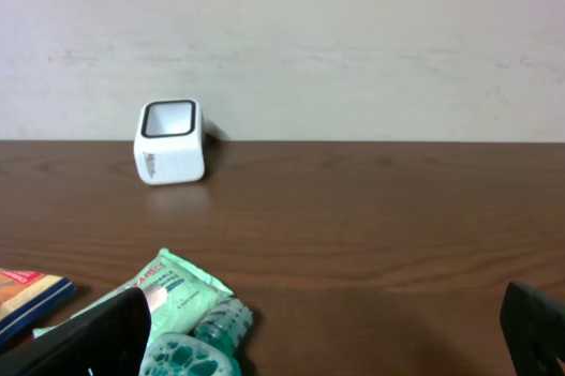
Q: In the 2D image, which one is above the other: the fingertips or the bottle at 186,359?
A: The fingertips
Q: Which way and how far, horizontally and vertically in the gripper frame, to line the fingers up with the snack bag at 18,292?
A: Left: 235 millimeters and down: 113 millimeters
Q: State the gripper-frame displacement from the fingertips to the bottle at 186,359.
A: Left: 86 millimeters, down: 119 millimeters and forward: 84 millimeters
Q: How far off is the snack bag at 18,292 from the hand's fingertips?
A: About 295 millimeters
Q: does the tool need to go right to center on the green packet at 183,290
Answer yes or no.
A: No
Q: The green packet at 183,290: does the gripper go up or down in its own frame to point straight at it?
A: Down
